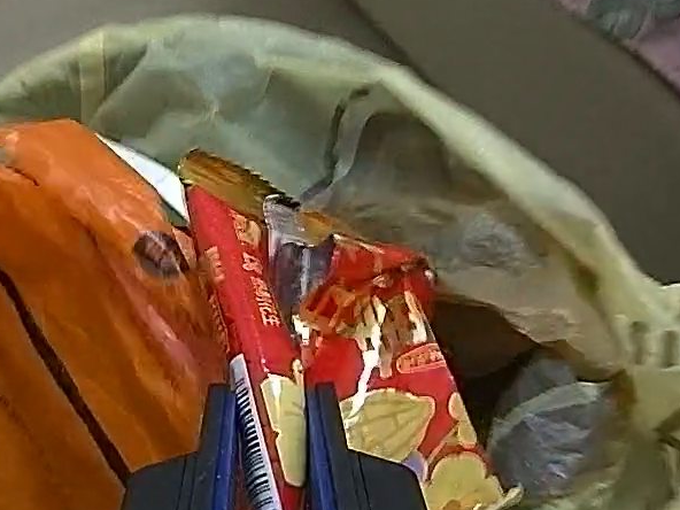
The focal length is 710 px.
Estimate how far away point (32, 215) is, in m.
0.157
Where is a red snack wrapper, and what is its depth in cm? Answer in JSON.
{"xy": [234, 254], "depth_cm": 13.6}
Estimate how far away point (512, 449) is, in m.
0.135
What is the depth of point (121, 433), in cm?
15.0
